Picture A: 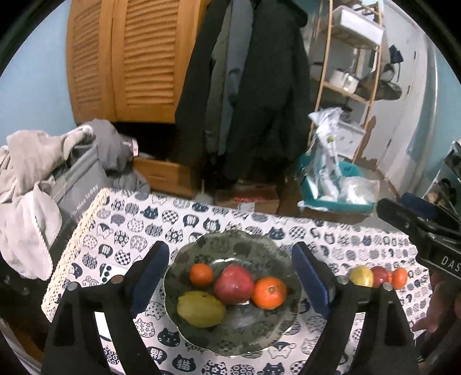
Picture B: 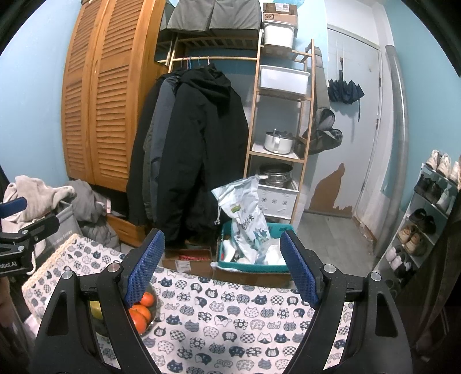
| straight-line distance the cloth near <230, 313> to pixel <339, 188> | 168 centimetres |
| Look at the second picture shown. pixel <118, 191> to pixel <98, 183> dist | 18 centimetres |
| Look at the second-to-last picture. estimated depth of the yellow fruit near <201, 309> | 23 centimetres |
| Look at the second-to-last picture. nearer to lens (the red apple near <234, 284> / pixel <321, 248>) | The red apple near <234, 284> |
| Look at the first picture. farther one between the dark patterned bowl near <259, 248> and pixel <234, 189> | Pixel <234, 189> |
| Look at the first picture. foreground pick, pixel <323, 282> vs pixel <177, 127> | Pixel <323, 282> |
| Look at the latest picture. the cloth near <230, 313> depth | 42 centimetres |
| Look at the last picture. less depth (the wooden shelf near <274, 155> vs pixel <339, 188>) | The wooden shelf near <274, 155> |
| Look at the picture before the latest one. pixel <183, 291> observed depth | 30 centimetres |
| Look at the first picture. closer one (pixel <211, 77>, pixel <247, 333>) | Pixel <247, 333> |
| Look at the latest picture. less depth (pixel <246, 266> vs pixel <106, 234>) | Pixel <246, 266> |
